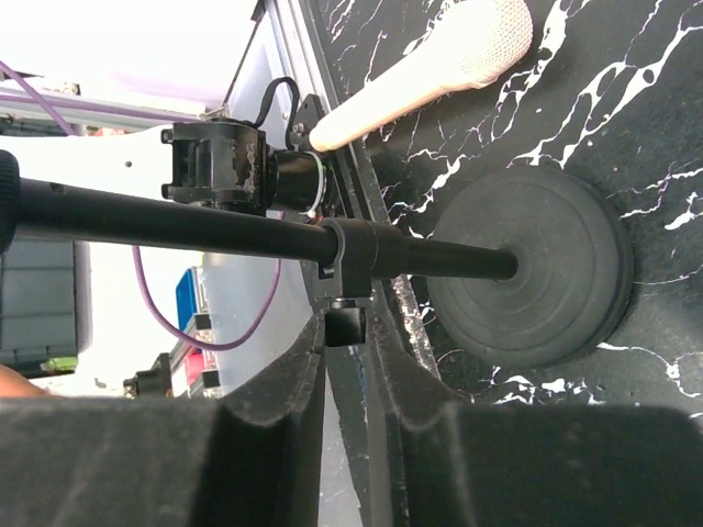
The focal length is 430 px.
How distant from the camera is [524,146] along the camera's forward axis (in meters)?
0.258

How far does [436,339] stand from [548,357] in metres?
0.105

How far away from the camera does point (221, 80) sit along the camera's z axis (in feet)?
2.236

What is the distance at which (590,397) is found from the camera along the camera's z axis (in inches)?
8.93

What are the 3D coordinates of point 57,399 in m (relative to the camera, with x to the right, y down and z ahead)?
(-0.024, 0.011, 0.035)

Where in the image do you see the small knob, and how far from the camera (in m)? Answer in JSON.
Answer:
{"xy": [344, 321], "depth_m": 0.137}

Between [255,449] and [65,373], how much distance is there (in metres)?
2.461

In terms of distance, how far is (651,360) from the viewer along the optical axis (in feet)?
0.666

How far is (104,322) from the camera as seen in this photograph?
2171mm

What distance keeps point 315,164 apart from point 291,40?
20.2 centimetres

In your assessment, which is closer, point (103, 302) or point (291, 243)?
point (291, 243)

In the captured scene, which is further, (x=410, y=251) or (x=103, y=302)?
(x=103, y=302)

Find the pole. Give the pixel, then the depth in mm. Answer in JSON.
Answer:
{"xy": [199, 225], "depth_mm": 111}

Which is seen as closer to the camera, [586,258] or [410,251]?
[410,251]

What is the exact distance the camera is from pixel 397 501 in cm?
6.1

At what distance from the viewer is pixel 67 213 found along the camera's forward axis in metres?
0.093

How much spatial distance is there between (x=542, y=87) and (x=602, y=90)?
3.7 cm

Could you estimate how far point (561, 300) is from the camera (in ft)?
0.693

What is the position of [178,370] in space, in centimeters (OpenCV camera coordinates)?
(-39.0, 23.1, 96.4)
